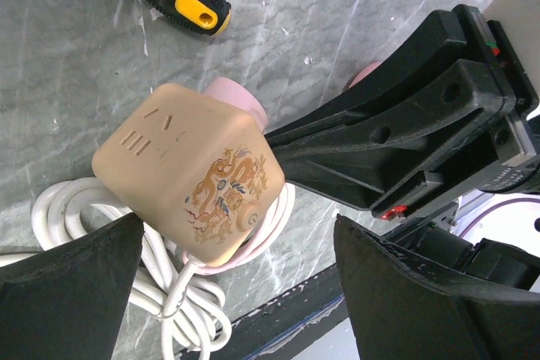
If the camera pans left, does the tan cube socket leave the frame earlier or later than whatever is at the centre right now? Answer: later
To slide the tan cube socket toward the centre of the photo, which side of it should you push on, right or left? Answer: left
